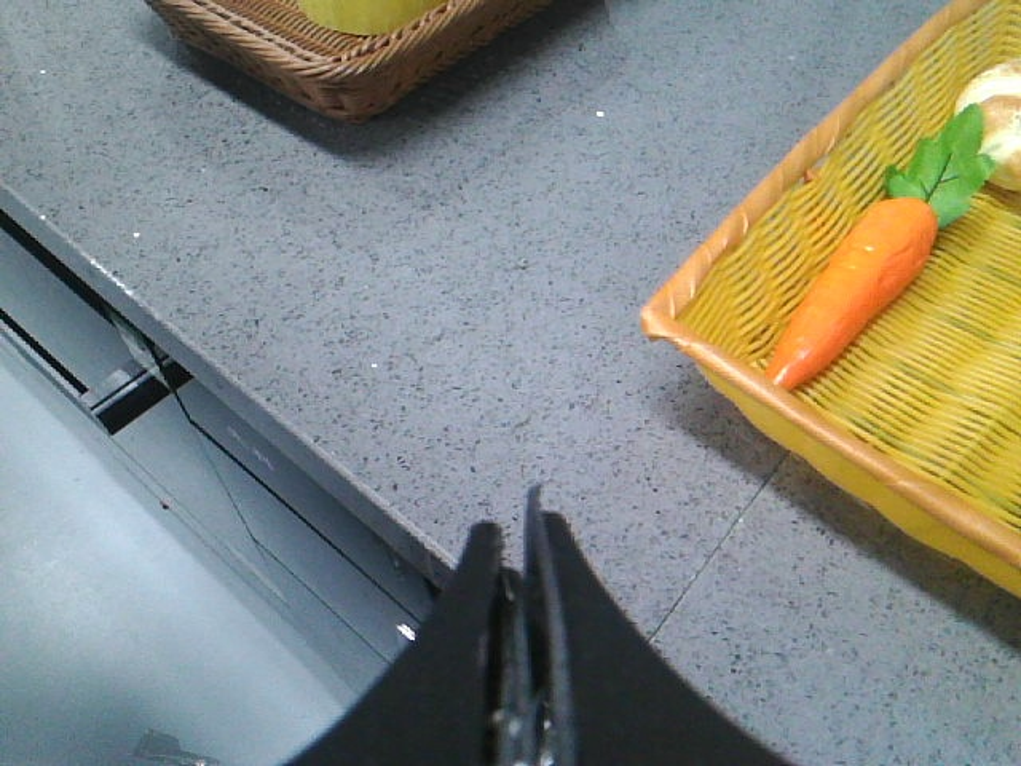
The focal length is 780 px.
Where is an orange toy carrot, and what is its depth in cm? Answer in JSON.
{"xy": [881, 256], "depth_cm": 37.7}
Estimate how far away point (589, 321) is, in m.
0.40
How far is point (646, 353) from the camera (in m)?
0.39
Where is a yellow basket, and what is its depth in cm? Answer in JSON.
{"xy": [910, 423], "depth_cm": 36.0}
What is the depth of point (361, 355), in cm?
38.7
